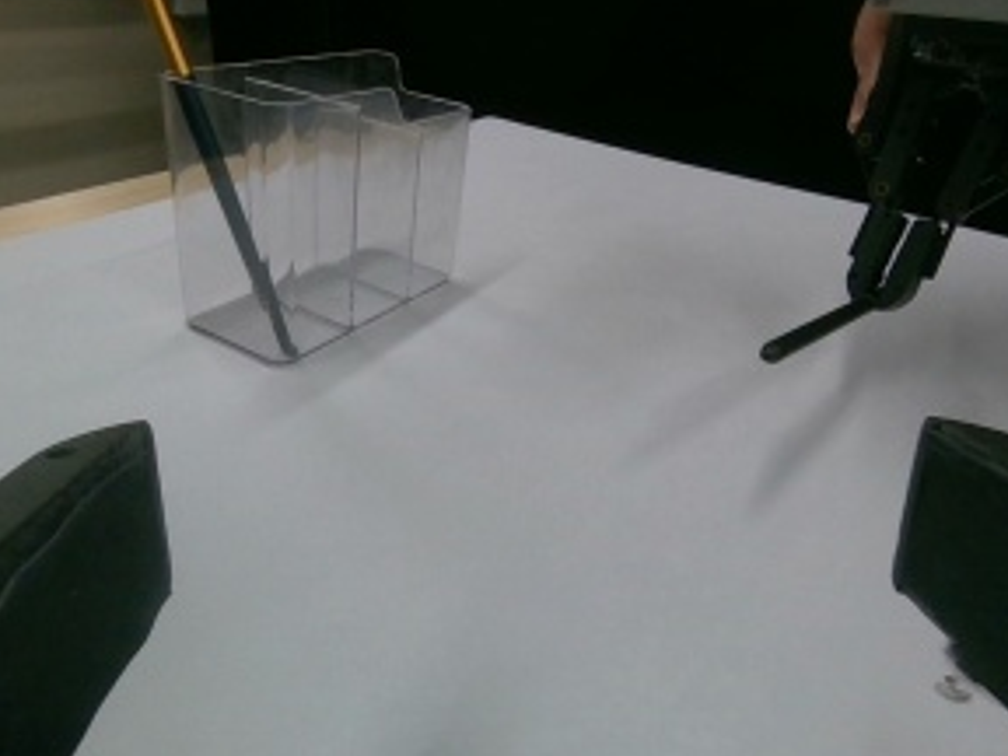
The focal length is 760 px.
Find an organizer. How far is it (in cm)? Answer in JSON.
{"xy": [313, 152], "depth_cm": 26.6}
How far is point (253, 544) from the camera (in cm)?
21.9
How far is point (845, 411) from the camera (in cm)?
32.1
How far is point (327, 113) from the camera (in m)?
0.26
